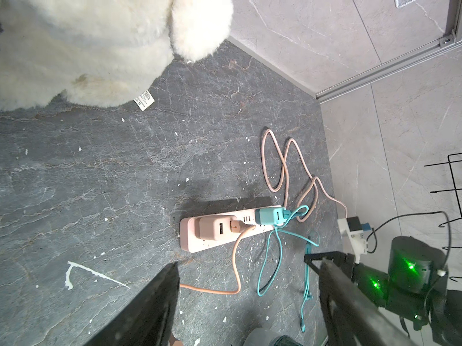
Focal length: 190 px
1. If this image were displayed normally, would the white plush toy near column 125, row 54 show up on the left or right half? Format: JSON
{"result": "left"}
2. If the lens is focused on the white plush toy near column 125, row 54, should I tell the photographer to turn the focus nearer or farther to sharpen the pink power strip near column 192, row 244? Format: JSON
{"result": "farther"}
3. For a time-of-flight sensor at the lens, would the white plush toy near column 125, row 54 or the pink power strip near column 192, row 244 return its echo earlier? Answer the white plush toy near column 125, row 54 or the pink power strip near column 192, row 244. Format: JSON
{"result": "the white plush toy"}
